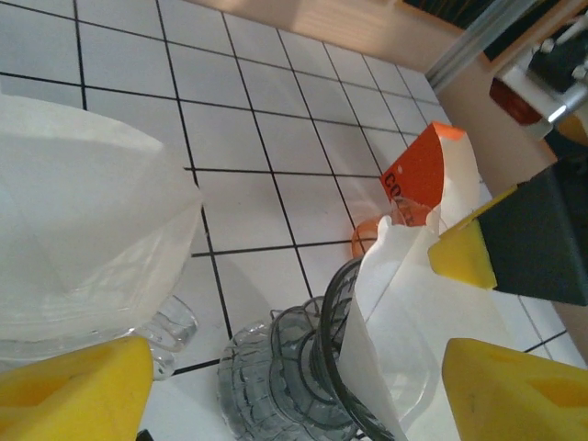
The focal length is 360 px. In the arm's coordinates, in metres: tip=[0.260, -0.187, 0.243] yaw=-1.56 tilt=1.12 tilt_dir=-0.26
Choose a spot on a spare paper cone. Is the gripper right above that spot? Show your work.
Spare paper cone: at (84, 221)
Where the gripper would land: (136, 423)
Error right in the image ≈ -0.066 m
Error up in the image ≈ 0.073 m
Image right, in the arm's axes = (cos(yaw), sin(yaw)) = (cos(-1.56), sin(-1.56)) = (0.011, -1.000)
Image up, in the arm's axes = (-sin(yaw), cos(yaw)) = (1.000, 0.011)
Move = error right · image right + error up · image up = -0.066 · (0.011, -1.000) + 0.073 · (1.000, 0.011) = (0.072, 0.067) m
Target = tip + move = (0.260, -0.187) + (0.072, 0.067) = (0.332, -0.120) m
Distance to move = √(0.072² + 0.067²) = 0.098 m
Lined up (within 0.02 m)? 0.098 ≥ 0.02, so no
